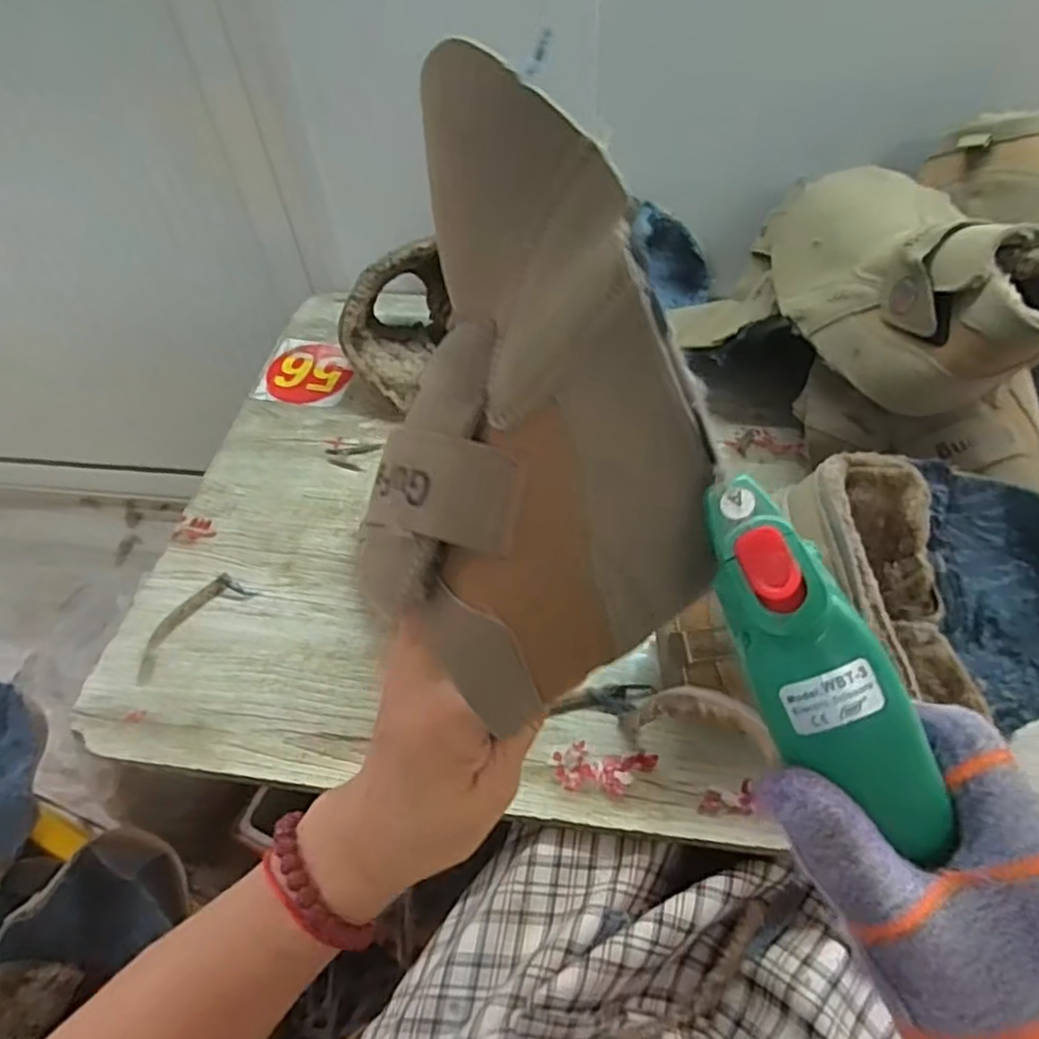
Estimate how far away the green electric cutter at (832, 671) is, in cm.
20.0
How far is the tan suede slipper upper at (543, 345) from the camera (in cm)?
23.7
